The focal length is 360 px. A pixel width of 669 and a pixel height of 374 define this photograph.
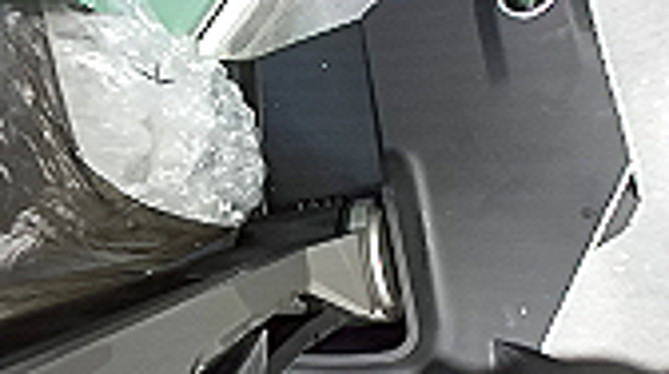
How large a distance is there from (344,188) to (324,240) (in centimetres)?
16.9

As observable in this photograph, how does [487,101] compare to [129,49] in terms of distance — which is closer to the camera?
[129,49]

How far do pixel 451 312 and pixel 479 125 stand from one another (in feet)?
0.644

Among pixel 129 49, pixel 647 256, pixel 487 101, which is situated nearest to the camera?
pixel 129 49

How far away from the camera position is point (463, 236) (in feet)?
1.213

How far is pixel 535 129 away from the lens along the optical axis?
35.8cm

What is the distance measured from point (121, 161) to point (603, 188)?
0.402m

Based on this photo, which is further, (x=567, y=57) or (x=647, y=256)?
(x=647, y=256)

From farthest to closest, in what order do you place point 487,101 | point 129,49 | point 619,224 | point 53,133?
point 487,101 → point 619,224 → point 129,49 → point 53,133

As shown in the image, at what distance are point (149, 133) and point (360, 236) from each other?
192 millimetres

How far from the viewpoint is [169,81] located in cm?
27.6

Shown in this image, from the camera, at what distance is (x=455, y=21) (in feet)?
1.287

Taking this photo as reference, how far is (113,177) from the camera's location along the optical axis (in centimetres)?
23.6

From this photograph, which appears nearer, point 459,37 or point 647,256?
point 459,37

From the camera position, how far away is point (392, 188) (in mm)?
390

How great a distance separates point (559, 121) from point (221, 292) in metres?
0.345

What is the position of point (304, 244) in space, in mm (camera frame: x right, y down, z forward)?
(-21, 43, 268)

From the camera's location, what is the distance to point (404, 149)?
1.305 feet

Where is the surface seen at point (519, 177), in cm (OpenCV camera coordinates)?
(18.7, -1.0, 36.0)

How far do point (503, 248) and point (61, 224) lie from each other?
365 millimetres

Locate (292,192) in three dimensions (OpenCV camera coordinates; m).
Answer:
(-0.056, 0.008, 0.500)

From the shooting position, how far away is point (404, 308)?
35.3 centimetres

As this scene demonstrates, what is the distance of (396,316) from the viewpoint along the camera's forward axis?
0.350 metres
